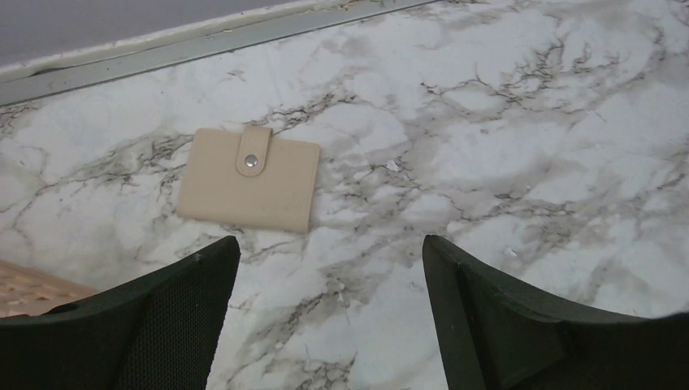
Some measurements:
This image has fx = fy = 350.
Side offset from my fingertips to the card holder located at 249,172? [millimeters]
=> 70 left
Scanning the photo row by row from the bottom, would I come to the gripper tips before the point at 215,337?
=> no
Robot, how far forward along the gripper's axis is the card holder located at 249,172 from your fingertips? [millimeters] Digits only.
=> 116
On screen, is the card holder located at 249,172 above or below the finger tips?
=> above
